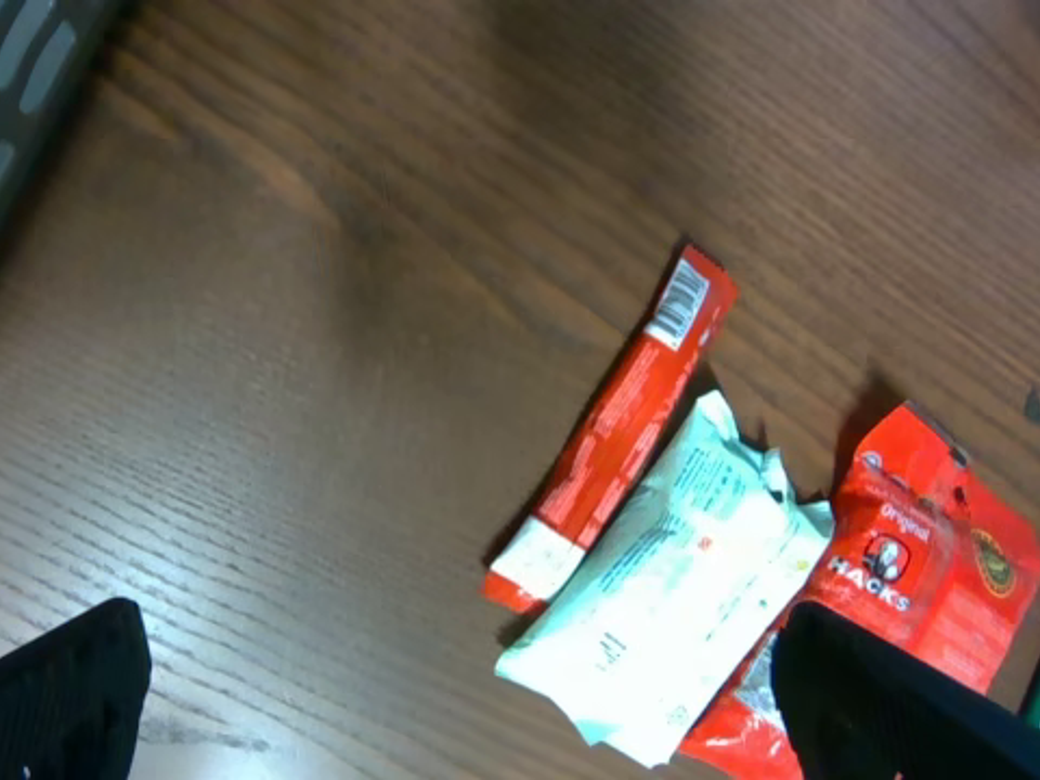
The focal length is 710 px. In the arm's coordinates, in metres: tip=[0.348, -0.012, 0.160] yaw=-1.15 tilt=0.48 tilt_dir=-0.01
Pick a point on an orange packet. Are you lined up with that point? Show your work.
Orange packet: pixel (930, 570)
Going straight down, the gripper lands at: (354, 473)
Error right in the picture ≈ 0.219 m
Error up in the picture ≈ -0.037 m
Picture right, in the arm's axes = (cos(yaw), sin(yaw)) = (cos(-1.15), sin(-1.15)) = (0.408, -0.913)
Picture up, in the arm's axes = (-sin(yaw), cos(yaw)) = (0.913, 0.408)
Move = error right × picture right + error up × picture up = 0.219 × (0.408, -0.913) + (-0.037) × (0.913, 0.408) = (0.056, -0.215) m
Goal = tip + move = (0.348, -0.012) + (0.056, -0.215) = (0.404, -0.227) m
Length of the move = √(0.056² + (-0.215)²) = 0.222 m
Lined up (within 0.02 m)? 0.222 ≥ 0.02, so no
